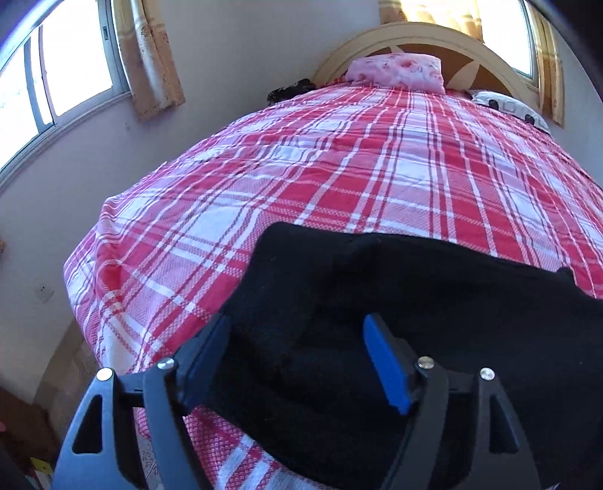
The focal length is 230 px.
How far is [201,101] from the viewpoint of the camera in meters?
1.088

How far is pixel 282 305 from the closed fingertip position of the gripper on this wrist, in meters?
0.023

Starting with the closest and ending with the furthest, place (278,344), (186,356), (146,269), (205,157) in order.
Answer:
(186,356)
(278,344)
(146,269)
(205,157)

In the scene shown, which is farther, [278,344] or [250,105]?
[250,105]

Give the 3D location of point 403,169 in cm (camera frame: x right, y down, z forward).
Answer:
(12.1, -9.8, 22.5)

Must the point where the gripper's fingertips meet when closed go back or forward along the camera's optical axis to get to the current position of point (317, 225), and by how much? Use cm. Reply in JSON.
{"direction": "forward", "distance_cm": 4.2}

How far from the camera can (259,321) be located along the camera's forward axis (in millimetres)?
108

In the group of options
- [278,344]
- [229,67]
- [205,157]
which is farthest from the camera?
[229,67]

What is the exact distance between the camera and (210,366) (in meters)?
0.079

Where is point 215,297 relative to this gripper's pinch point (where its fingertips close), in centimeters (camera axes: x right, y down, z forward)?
(-5.2, -0.8, 1.3)

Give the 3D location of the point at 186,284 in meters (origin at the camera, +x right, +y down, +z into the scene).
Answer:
(-0.079, 0.020, 0.155)

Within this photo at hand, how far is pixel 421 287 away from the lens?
0.103 m

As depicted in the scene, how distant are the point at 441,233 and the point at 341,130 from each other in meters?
0.264

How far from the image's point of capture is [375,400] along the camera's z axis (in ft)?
0.258

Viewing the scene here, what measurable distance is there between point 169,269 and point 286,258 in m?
0.108

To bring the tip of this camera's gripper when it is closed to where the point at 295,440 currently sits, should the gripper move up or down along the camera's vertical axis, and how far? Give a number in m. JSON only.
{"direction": "down", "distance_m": 0.042}

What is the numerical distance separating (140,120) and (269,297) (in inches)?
50.08

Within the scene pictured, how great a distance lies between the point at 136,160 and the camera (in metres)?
0.907

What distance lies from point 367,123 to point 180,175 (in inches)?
12.73

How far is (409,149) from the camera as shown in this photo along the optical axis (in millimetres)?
261

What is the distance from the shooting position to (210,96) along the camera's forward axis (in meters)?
1.129

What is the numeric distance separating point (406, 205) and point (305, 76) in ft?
5.752

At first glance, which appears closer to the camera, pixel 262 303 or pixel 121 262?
pixel 262 303

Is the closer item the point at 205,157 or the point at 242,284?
the point at 242,284

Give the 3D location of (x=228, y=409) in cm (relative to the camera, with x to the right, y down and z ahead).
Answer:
(-3.1, 7.2, 9.0)

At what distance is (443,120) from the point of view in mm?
360

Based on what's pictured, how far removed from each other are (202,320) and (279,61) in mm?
2002
